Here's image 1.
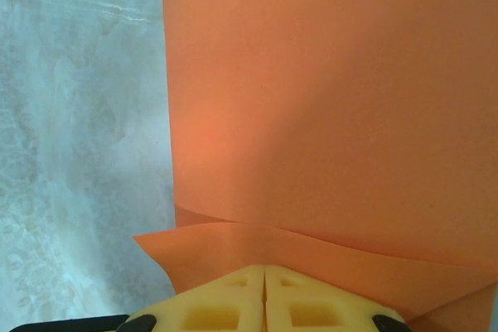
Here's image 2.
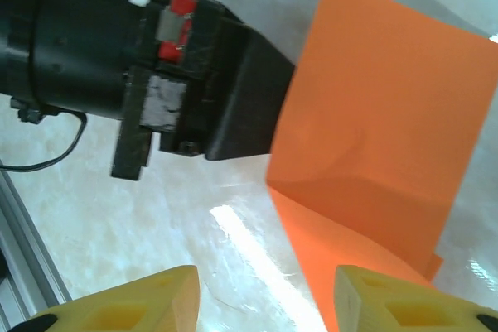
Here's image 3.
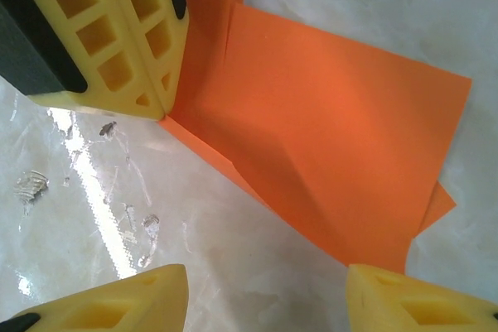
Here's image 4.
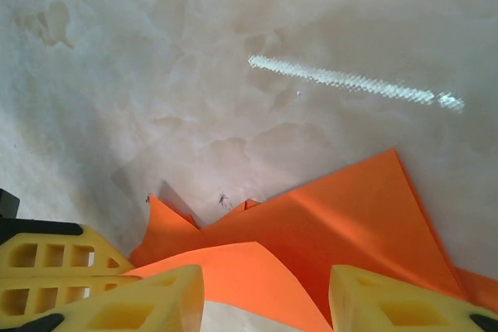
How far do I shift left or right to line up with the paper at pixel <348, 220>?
From here, 2.8 centimeters right.
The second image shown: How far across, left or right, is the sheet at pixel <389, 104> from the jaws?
Around 6.0 centimeters right.
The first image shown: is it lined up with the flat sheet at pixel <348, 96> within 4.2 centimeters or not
No.
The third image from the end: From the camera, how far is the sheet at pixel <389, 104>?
Estimated at 15.8 centimeters.
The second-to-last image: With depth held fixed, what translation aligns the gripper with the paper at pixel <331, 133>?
Move 2.8 centimeters right and 2.0 centimeters up to align with the paper at pixel <331, 133>.
